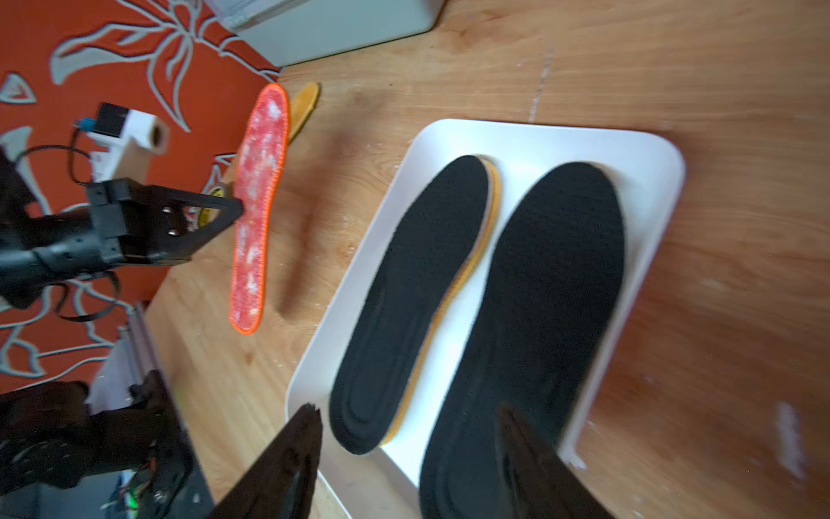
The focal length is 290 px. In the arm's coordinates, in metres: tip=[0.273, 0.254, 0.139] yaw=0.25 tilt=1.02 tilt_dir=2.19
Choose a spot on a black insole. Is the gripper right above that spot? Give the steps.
Black insole: at (554, 278)
Where the gripper would land: (494, 414)
Offset right in the picture ≈ 0.048 m
Offset up in the picture ≈ 0.071 m
Picture right, in the arm's axes = (cos(yaw), sin(yaw)) = (cos(0.25), sin(0.25)) = (0.969, 0.247)
Picture up, in the arm's axes = (-sin(yaw), cos(yaw)) = (-0.247, 0.969)
Move = offset right · picture right + offset up · picture up = 0.048 · (0.969, 0.247) + 0.071 · (-0.247, 0.969) = (0.029, 0.081) m
New position = tip + move = (0.273, 0.254) + (0.029, 0.081) = (0.302, 0.335) m
Length of the move = √(0.029² + 0.081²) = 0.086 m
Lined up (within 0.02 m)? 0.086 ≥ 0.02, so no
